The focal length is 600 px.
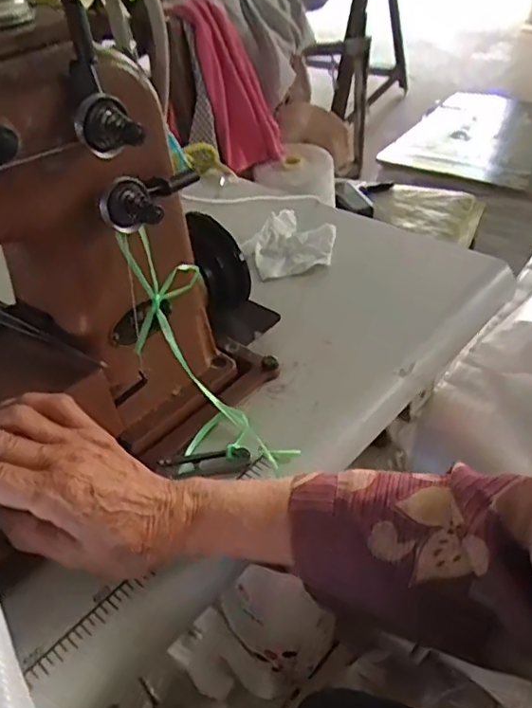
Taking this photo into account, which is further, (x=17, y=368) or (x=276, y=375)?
(x=276, y=375)

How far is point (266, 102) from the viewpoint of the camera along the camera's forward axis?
1181 millimetres

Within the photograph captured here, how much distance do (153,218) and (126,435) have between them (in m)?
0.170

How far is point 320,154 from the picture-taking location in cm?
122.4

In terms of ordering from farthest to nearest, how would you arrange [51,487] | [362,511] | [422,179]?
1. [422,179]
2. [362,511]
3. [51,487]

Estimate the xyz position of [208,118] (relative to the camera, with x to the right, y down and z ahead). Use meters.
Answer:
(-0.107, -0.435, 1.159)

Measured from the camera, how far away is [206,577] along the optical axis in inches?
14.88

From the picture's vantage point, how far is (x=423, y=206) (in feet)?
4.394

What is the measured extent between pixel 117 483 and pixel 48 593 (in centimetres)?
9.1

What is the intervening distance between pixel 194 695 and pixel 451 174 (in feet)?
4.790

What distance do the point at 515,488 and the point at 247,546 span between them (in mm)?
161

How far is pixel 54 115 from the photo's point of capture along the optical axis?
343 mm

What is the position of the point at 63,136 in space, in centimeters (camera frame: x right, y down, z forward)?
(-11.3, -12.1, 34.8)

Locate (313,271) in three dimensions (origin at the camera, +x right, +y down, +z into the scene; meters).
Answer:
(0.050, -0.087, 0.647)

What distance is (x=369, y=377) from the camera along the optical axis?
0.527 metres

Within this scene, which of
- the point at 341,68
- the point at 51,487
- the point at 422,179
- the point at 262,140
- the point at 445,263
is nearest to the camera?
the point at 51,487

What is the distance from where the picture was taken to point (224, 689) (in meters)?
0.979

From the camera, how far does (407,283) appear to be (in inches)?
25.99

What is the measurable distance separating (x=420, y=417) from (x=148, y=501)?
45.0 cm

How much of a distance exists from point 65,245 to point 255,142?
891 mm

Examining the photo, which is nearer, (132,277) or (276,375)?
(132,277)

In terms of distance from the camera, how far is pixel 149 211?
369 millimetres

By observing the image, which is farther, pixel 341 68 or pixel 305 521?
pixel 341 68
